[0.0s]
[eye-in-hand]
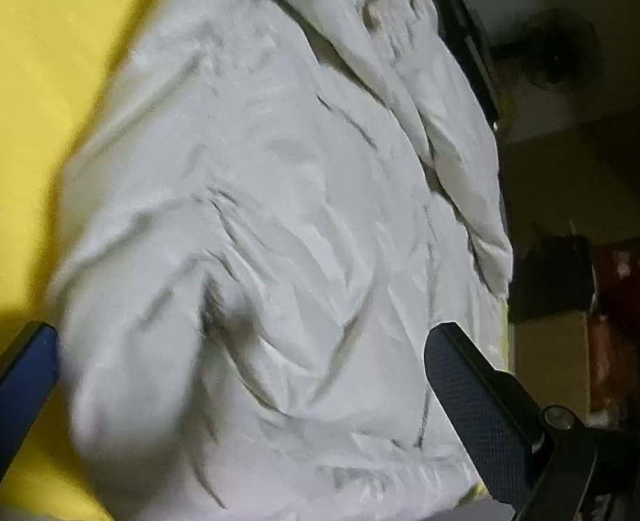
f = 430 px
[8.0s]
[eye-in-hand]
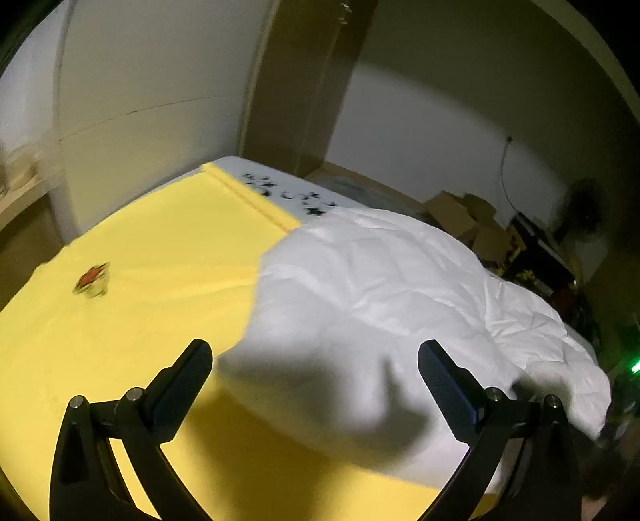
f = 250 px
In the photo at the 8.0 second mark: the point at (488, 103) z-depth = 972 mm
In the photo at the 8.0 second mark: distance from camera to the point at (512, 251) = 1225 mm
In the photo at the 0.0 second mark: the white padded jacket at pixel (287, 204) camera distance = 186 mm
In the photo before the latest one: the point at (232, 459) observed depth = 133 mm
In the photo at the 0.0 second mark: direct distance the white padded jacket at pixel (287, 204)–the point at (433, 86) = 264 mm
